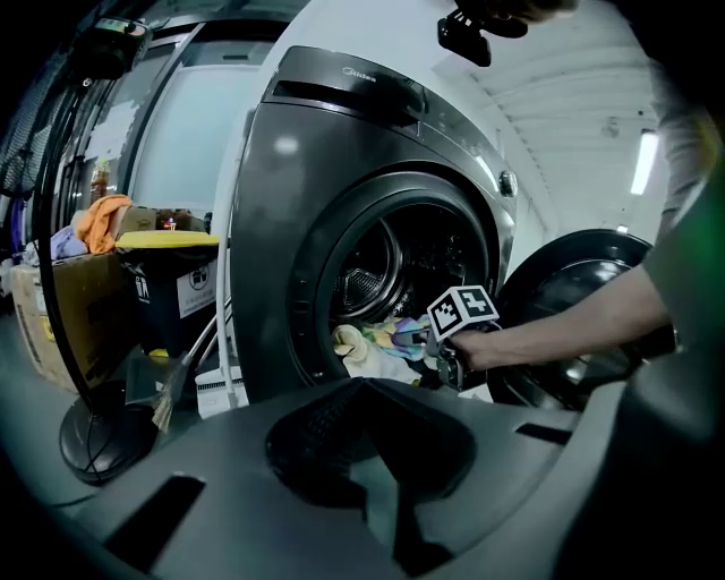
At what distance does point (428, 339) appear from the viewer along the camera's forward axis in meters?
0.29

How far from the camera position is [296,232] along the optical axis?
173 millimetres

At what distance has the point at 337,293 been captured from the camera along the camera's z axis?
725 mm

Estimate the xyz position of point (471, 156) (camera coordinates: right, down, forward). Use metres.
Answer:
(0.192, -0.235, 0.217)

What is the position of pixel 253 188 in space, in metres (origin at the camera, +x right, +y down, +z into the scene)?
(-0.110, -0.108, 0.144)

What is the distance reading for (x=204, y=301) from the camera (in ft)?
1.90

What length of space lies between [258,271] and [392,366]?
288 mm

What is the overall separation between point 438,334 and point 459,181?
0.26m

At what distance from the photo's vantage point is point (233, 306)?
0.17 meters

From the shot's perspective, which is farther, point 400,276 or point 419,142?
point 400,276

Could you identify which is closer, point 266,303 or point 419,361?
point 266,303

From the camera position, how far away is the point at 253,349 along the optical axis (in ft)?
0.64

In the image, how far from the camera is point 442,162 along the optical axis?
19.9 cm

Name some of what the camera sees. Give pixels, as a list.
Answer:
- cardboard box (91, 308)
- black bin (171, 289)

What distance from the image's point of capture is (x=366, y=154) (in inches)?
6.55

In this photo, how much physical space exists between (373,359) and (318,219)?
0.810ft

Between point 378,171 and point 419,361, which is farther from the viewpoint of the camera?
point 419,361
